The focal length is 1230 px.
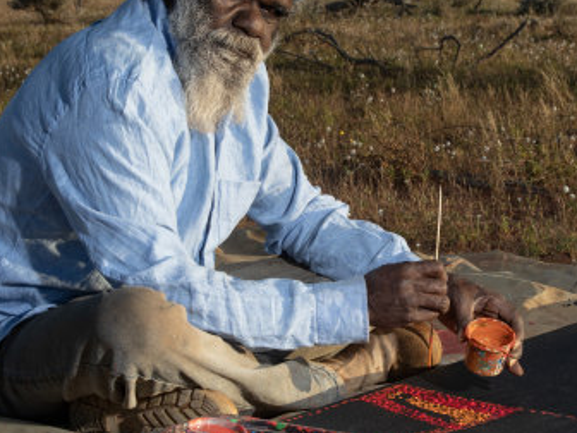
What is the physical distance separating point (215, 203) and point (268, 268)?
1.96 m

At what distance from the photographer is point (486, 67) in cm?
1115

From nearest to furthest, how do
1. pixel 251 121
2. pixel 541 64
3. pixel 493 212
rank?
pixel 251 121, pixel 493 212, pixel 541 64

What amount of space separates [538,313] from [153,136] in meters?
2.18

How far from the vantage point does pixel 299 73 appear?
36.8 feet

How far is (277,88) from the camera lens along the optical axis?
34.0 ft

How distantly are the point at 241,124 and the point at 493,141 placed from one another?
426cm

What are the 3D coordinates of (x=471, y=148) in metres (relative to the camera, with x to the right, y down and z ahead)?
(1.15, -0.43, 7.75)

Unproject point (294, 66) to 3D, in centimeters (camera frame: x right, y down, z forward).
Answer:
(6, -145, 1191)

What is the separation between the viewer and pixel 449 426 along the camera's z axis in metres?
3.33

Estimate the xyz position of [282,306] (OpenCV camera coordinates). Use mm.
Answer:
(-15, 236, 3227)

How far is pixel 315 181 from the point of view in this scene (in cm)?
752

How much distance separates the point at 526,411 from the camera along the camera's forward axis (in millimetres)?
3465

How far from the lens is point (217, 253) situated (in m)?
5.75

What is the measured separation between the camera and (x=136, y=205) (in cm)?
308

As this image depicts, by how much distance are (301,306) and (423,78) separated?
7650 mm

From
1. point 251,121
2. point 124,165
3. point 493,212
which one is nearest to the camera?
point 124,165

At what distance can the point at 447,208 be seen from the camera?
6.77 m

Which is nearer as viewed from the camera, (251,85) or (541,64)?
(251,85)

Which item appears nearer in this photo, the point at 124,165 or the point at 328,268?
the point at 124,165

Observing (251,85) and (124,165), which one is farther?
(251,85)

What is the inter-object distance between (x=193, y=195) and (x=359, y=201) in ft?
10.9

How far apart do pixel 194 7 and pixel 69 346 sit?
963 mm
